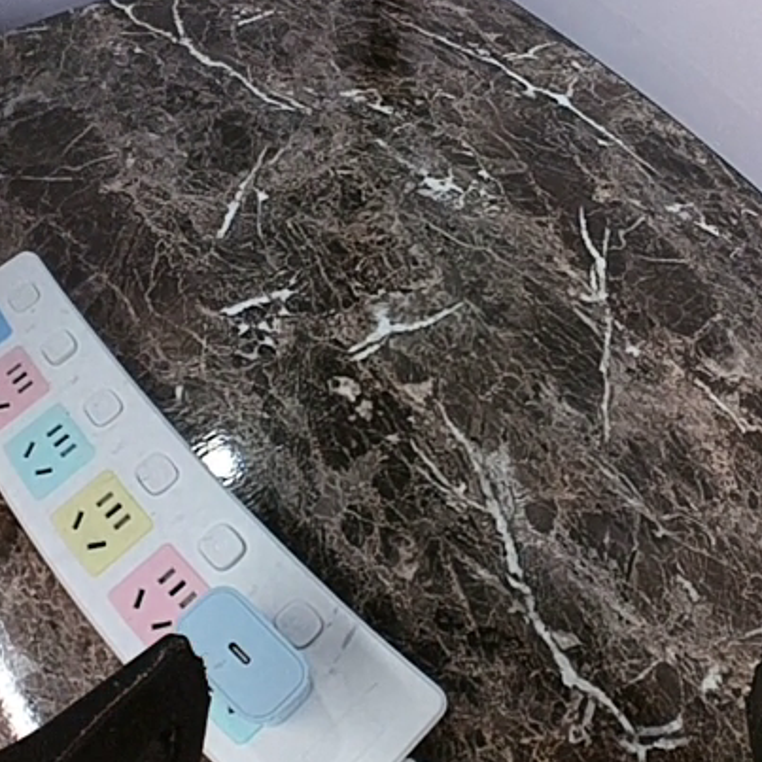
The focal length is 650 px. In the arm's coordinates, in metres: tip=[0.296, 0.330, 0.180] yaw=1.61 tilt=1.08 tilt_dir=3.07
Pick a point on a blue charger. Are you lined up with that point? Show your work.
Blue charger: at (258, 670)
Spot straight below the gripper: (397, 724)
Gap right in the picture: about -0.046 m
Gap up in the picture: about 0.010 m
Picture right, in the arm's axes = (cos(yaw), sin(yaw)) = (cos(1.61), sin(1.61)) = (-0.039, 0.999)
Picture up, in the arm's axes = (-sin(yaw), cos(yaw)) = (-0.999, -0.039)
Move = gap right * picture right + gap up * picture up = -0.046 * (-0.039, 0.999) + 0.010 * (-0.999, -0.039) = (-0.008, -0.046) m
Target = tip + move = (0.296, 0.330) + (-0.008, -0.046) = (0.288, 0.284) m
Distance to move = sqrt((-0.008)^2 + (-0.046)^2) = 0.047 m
Lined up (within 0.02 m)? 0.047 >= 0.02, so no
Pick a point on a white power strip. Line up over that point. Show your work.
White power strip: at (82, 509)
Spot straight below the gripper: (397, 724)
Gap right in the picture: about -0.132 m
Gap up in the picture: about 0.065 m
Picture right, in the arm's axes = (cos(yaw), sin(yaw)) = (cos(1.61), sin(1.61)) = (-0.039, 0.999)
Picture up, in the arm's axes = (-sin(yaw), cos(yaw)) = (-0.999, -0.039)
Move = gap right * picture right + gap up * picture up = -0.132 * (-0.039, 0.999) + 0.065 * (-0.999, -0.039) = (-0.060, -0.134) m
Target = tip + move = (0.296, 0.330) + (-0.060, -0.134) = (0.236, 0.196) m
Distance to move = sqrt((-0.060)^2 + (-0.134)^2) = 0.147 m
Lined up before the move (within 0.02 m)? 0.147 >= 0.02, so no
